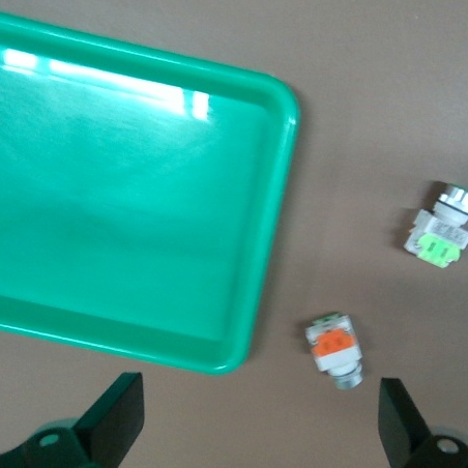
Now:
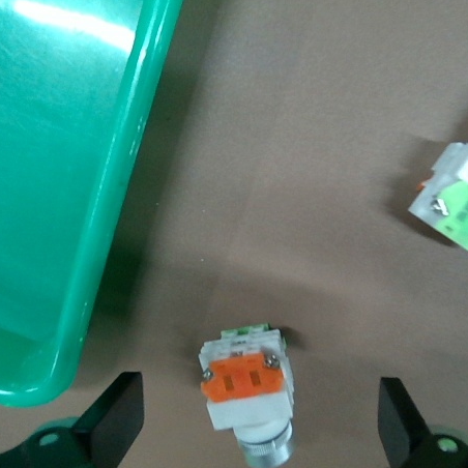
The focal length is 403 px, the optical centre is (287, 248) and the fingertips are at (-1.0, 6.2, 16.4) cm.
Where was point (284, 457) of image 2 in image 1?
[358, 381]
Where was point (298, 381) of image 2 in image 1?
[360, 340]
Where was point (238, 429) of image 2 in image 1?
[332, 369]
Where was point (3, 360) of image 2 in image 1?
[203, 354]
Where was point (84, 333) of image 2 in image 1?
[253, 329]
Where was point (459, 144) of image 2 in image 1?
[425, 211]
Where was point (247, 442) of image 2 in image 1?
[337, 376]
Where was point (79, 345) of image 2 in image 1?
[251, 337]
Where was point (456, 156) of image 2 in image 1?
[423, 219]
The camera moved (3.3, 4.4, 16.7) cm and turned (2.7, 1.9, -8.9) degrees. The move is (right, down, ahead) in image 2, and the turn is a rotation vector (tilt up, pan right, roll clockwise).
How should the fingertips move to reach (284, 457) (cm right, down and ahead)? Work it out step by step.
Same point in image 1: (358, 381)
Lens distortion: small
Without the rotation = (358, 381) rotated by (-2.7, -1.9, 8.9) degrees = (322, 410)
Shift in y = 410 - 457 = -47 px
Pixels from centre = 410 - 248 = 162 px
Depth = (focal length × move down - pixels from centre × move ahead) / shift = (403 × 4.4 - 162 × 16.7) / (-47) = (1773.2 - 2705.4) / (-47) = -932.2 / (-47) = 19.8 cm
Right of the camera = (x - centre x) × depth / focal length = (284 - 287) × 19.8 / 403 = -0.1 cm
Down from the camera = (y - centre y) × depth / focal length = (457 - 248) × 19.8 / 403 = 10.3 cm
From the fingertips = (right, down, depth) - fingertips = (-0.1, 10.3, 19.8) - (-1.0, 6.2, 16.4) = (0.9, 4.1, 3.4) cm
If I closed now, would that point be between the fingertips? no
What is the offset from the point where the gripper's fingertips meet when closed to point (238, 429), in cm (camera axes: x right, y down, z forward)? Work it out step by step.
Same point in image 1: (332, 369)
Lens distortion: small
Without the rotation = (332, 369) rotated by (-2.7, -1.9, 8.9) degrees = (298, 394)
Shift in x = 298 - 238 = 60 px
Pixels from centre = 298 - 287 = 11 px
Depth = (focal length × move right - pixels from centre × move ahead) / shift = (403 × 3.3 - 11 × 16.7) / 60 = (1329.9 - 183.7) / 60 = 1146.2 / 60 = 19.1 cm
Right of the camera = (x - centre x) × depth / focal length = (238 - 287) × 19.1 / 403 = -2.3 cm
Down from the camera = (y - centre y) × depth / focal length = (429 - 248) × 19.1 / 403 = 8.6 cm
From the fingertips = (right, down, depth) - fingertips = (-2.3, 8.6, 19.1) - (-1.0, 6.2, 16.4) = (-1.3, 2.4, 2.7) cm
If I closed now, would that point be between the fingertips? no
